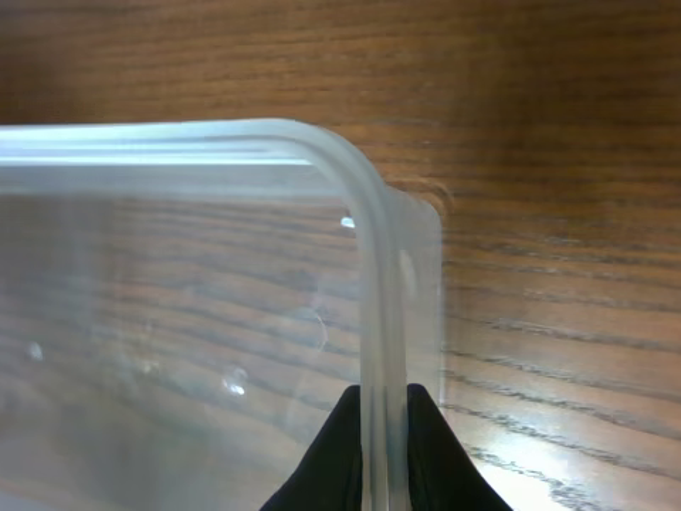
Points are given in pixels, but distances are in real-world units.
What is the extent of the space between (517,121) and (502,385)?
90 mm

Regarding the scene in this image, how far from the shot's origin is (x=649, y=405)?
0.138m

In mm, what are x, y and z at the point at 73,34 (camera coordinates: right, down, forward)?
(-122, -102, 222)

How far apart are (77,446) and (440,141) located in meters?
0.238

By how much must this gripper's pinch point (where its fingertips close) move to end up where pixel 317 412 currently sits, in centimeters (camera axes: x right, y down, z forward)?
(-1.7, 2.9, 9.4)

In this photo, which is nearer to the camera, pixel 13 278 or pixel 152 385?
pixel 152 385

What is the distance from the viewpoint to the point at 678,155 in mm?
129

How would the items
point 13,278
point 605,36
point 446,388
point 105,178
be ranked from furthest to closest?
point 13,278
point 105,178
point 446,388
point 605,36

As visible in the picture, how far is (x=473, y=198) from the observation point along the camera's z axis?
0.155m

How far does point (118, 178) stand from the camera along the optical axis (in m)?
0.217

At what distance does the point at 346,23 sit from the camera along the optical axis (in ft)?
0.549

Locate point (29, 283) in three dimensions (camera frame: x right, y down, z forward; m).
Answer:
(-0.160, 0.014, 0.252)

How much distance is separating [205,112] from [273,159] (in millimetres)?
39

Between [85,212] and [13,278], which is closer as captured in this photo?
[85,212]

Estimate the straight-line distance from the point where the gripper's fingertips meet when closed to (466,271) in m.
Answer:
0.079

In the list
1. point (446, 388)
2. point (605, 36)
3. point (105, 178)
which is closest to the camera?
point (605, 36)

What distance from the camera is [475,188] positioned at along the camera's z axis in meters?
0.154

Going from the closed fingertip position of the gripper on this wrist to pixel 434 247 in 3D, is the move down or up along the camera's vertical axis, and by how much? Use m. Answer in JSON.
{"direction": "up", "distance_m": 0.037}

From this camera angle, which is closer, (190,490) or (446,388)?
(446,388)

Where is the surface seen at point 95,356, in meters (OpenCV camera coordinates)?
(-0.120, 0.050, 0.238)

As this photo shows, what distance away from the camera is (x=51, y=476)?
261mm

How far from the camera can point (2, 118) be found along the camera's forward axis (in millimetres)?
246

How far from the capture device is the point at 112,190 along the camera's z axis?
0.220 meters

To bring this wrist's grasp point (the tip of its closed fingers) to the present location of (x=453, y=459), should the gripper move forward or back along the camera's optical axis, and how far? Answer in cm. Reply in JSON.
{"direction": "back", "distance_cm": 3.2}

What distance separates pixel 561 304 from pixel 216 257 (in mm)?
136

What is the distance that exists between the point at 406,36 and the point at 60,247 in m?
0.193

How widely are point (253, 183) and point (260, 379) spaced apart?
0.268 ft
